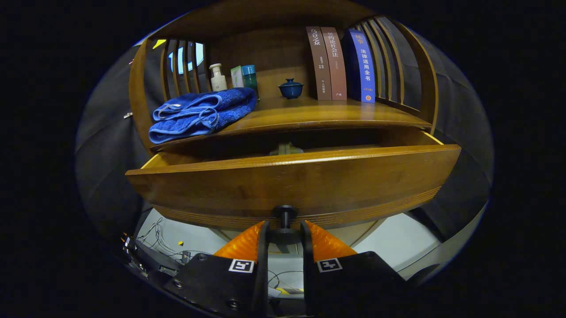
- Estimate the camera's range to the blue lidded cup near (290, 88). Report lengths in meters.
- 0.329m
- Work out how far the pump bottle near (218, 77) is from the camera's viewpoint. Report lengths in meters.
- 0.307m
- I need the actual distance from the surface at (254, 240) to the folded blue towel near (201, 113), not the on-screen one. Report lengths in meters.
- 0.169m
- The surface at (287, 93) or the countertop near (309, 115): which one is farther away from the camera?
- the surface at (287, 93)
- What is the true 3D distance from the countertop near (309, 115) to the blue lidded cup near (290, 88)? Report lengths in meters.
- 0.206m
